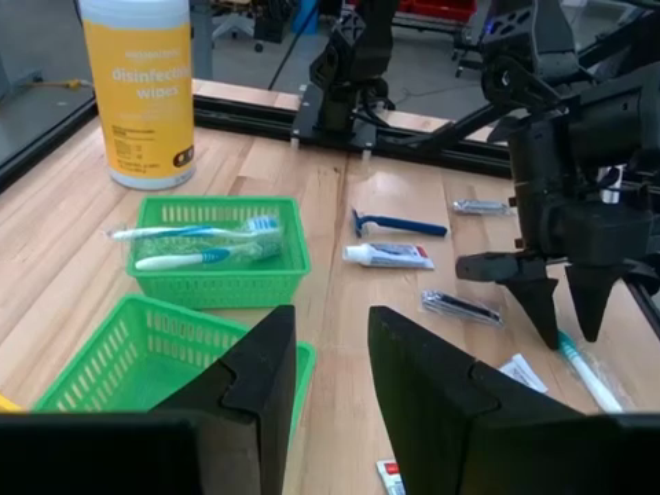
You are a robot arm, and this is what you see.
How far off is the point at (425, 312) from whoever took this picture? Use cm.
44.1cm
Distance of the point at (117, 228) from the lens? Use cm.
46.7cm
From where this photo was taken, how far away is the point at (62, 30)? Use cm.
327.5cm
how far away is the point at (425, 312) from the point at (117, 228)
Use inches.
13.2in
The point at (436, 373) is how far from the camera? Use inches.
2.8in
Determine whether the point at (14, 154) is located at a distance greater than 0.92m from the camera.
No
